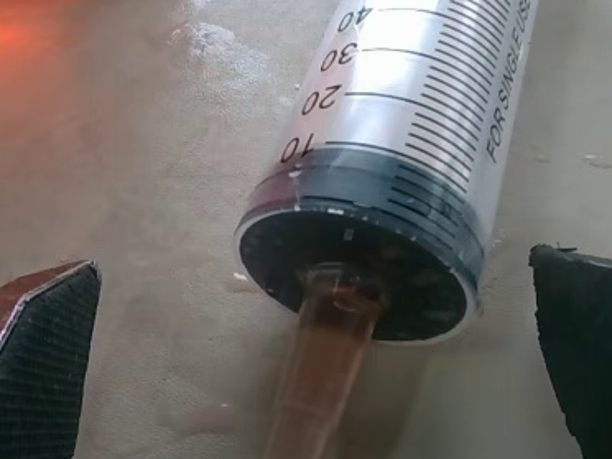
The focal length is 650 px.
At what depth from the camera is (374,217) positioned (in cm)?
8.6

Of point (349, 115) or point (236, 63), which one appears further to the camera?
point (236, 63)

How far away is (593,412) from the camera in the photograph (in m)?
0.084

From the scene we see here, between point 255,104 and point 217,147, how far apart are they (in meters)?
0.015

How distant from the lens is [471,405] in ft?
0.339

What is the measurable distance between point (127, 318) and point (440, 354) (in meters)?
0.054

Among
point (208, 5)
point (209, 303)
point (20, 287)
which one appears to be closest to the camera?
point (20, 287)

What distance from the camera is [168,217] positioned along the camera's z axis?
0.127m

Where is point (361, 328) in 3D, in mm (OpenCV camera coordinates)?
(8, 14, 94)

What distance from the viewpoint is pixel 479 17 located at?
11.5 centimetres

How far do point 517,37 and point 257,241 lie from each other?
0.066 m

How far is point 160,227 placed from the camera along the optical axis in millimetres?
126

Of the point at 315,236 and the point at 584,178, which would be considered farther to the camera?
the point at 584,178

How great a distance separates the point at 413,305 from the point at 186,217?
0.052 meters

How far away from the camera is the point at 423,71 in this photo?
0.102 meters

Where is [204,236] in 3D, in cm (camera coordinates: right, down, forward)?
(-1.9, 0.1, 12.5)

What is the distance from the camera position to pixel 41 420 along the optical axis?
73mm

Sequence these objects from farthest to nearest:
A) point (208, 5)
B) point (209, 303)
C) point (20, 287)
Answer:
point (208, 5), point (209, 303), point (20, 287)

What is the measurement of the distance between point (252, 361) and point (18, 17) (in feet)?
0.376

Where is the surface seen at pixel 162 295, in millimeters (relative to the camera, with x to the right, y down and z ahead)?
(-26, 12, 117)

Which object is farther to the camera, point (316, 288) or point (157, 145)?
point (157, 145)

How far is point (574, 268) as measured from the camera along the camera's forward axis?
3.50 inches

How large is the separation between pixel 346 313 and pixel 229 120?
6.4cm
